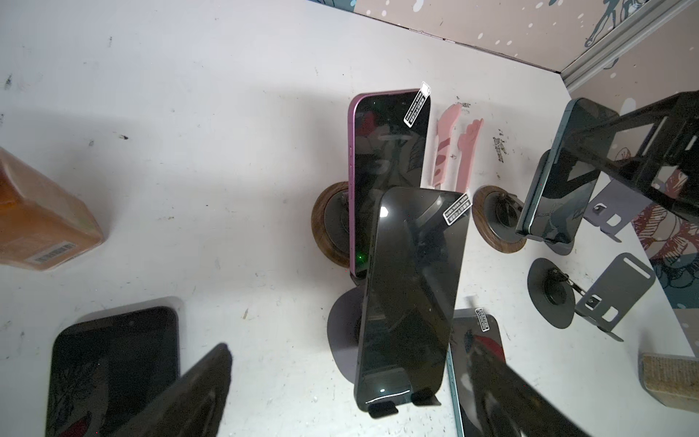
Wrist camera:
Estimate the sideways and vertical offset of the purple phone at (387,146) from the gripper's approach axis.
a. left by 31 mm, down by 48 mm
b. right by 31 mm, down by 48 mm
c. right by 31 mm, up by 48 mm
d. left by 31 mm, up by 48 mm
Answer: c. right by 31 mm, up by 48 mm
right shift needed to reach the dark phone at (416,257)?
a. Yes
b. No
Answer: a. Yes
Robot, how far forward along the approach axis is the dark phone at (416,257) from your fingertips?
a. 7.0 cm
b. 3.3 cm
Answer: a. 7.0 cm
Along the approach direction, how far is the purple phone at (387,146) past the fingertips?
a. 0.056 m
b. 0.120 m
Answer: b. 0.120 m
